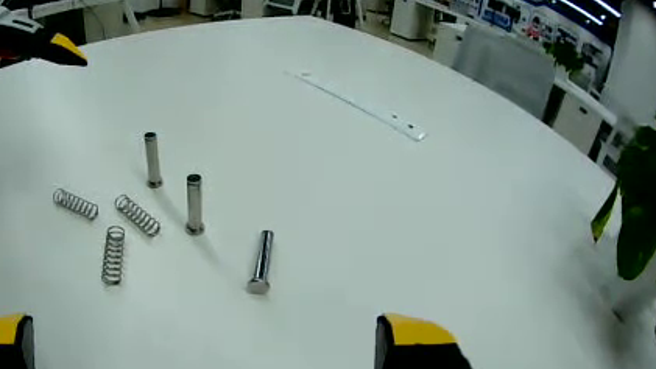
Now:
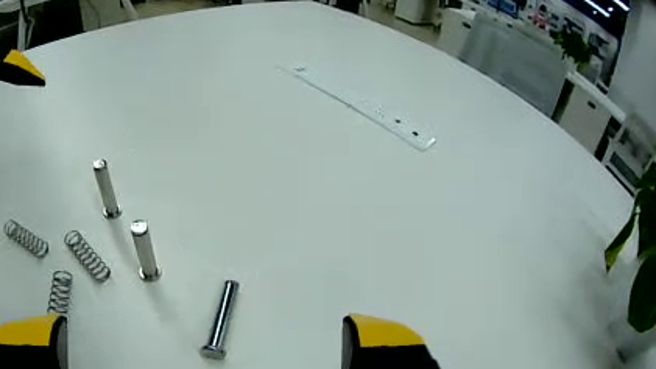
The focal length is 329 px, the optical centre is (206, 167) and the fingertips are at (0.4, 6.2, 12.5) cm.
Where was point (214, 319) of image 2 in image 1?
[256, 260]
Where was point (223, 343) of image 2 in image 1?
[267, 277]
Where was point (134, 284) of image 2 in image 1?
[182, 237]
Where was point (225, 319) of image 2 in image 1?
[266, 259]
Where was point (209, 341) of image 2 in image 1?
[254, 276]
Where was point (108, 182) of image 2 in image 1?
[155, 152]
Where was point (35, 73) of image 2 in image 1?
[78, 54]
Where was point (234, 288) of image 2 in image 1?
[271, 237]
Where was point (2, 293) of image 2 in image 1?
[54, 251]
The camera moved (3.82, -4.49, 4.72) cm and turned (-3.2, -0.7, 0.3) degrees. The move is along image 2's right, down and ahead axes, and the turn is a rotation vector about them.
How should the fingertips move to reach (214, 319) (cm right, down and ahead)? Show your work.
In image 1: (256, 260)
Lens distortion: too large to triangulate
Depth ≈ 20.7 cm
Right of the camera ≈ 0.5 cm
Down from the camera ≈ 10.4 cm
From the fingertips = (right, down, depth) - fingertips = (0.5, 10.4, 20.7) - (0.4, 6.2, 12.5) = (0.1, 4.2, 8.2) cm
Is that point where the fingertips would close? no
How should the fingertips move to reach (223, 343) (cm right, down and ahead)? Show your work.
In image 1: (267, 277)
Lens distortion: too large to triangulate
Depth ≈ 19.3 cm
Right of the camera ≈ 1.1 cm
Down from the camera ≈ 11.5 cm
From the fingertips = (right, down, depth) - fingertips = (1.1, 11.5, 19.3) - (0.4, 6.2, 12.5) = (0.7, 5.3, 6.8) cm
Is that point where the fingertips would close? no
